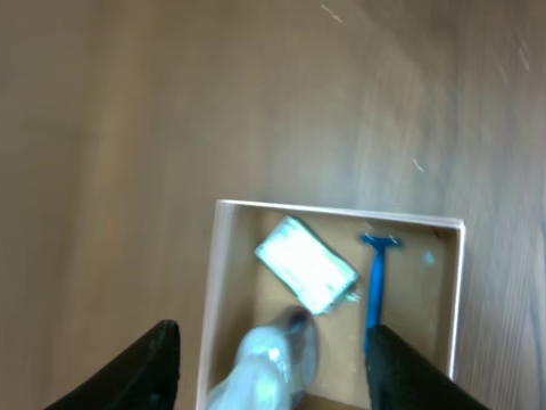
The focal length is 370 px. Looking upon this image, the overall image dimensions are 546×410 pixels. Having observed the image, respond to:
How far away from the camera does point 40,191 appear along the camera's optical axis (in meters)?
0.454

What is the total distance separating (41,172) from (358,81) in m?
0.390

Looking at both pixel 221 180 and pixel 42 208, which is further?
pixel 42 208

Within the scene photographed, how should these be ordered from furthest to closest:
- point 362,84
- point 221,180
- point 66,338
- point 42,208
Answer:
1. point 66,338
2. point 42,208
3. point 221,180
4. point 362,84

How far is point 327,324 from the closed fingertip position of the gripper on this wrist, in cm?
29.9

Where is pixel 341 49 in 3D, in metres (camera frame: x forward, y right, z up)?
(0.395, 0.074, 0.166)

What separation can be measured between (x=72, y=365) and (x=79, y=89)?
366 mm

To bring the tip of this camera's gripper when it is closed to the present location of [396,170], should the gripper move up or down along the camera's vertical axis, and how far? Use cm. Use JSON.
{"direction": "up", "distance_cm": 6.9}

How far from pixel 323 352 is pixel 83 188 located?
0.384 metres

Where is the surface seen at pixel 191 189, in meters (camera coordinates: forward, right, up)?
(0.444, -0.097, 0.018)

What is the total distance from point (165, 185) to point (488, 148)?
35.5cm

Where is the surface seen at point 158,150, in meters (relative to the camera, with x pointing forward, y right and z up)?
(0.466, -0.144, 0.068)

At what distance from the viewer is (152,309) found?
1.484 ft

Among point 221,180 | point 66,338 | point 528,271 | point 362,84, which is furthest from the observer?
point 66,338

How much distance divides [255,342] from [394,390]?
0.231 metres

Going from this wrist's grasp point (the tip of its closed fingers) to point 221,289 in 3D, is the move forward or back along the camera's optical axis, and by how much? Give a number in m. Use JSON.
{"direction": "forward", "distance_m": 0.225}

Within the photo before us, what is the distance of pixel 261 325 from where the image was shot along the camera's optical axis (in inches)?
15.72

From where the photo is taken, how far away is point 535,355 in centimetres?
31.3

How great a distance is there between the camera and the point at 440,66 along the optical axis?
0.359 meters

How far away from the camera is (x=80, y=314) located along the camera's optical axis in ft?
1.617

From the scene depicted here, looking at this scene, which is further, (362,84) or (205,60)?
(205,60)

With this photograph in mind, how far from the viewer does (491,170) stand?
0.337 meters

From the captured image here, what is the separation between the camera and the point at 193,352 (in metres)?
0.429

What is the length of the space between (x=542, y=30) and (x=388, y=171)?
0.185 meters

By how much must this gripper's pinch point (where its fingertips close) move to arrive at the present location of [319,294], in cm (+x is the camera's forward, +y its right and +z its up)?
(26.4, 4.5, -5.3)

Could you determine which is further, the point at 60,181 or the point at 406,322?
the point at 60,181

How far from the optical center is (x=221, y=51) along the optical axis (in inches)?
17.56
